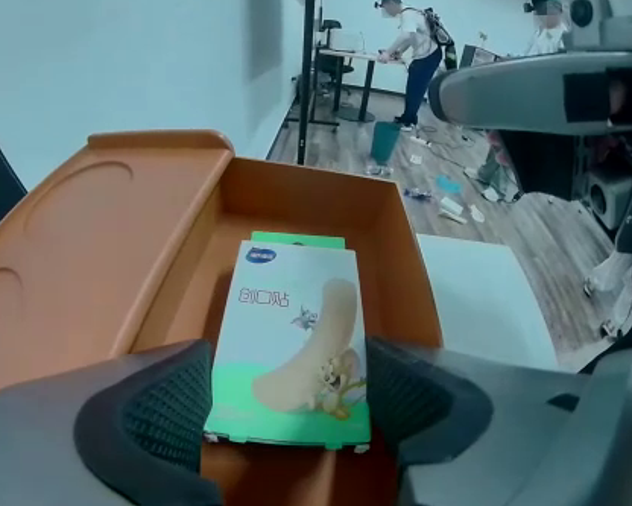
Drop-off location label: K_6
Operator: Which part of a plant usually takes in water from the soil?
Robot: The roots
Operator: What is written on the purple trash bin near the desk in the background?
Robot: The bin near the desk is teal, not purple, and no writing can be made out on it.
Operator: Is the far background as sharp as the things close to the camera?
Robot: No, it's a bit blurrier
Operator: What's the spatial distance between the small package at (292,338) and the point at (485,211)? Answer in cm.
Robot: about 229.3 cm
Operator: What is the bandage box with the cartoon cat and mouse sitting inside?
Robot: It is sitting inside an open orange-brown container.
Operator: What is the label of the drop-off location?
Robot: K_6
